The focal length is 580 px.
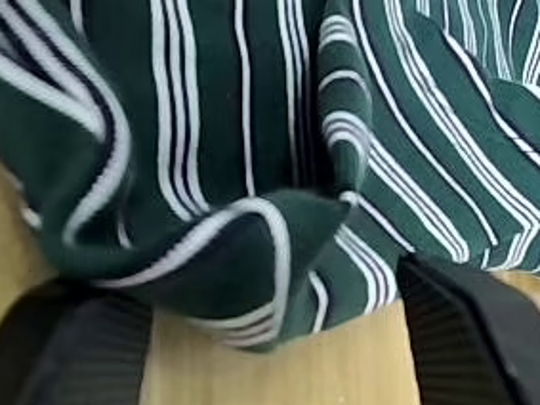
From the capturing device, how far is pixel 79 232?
0.273 ft

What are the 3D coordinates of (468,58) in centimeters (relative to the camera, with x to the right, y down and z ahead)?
(6.7, -4.9, 20.8)

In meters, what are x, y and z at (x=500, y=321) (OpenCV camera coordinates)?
(0.028, 0.014, 0.072)

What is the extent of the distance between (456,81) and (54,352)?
0.554 ft

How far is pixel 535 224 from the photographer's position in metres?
0.22

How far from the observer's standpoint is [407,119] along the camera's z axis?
0.564 ft

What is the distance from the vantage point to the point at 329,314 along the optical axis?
13.6 centimetres

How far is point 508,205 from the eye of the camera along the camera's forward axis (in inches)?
8.25

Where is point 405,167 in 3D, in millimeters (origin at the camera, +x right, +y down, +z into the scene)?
(38, -10, 167)

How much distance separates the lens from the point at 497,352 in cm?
6.8

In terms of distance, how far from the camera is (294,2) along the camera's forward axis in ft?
0.47

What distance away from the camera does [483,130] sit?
0.669 feet

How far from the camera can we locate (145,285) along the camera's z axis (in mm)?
78

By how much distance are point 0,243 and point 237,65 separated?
0.06 metres
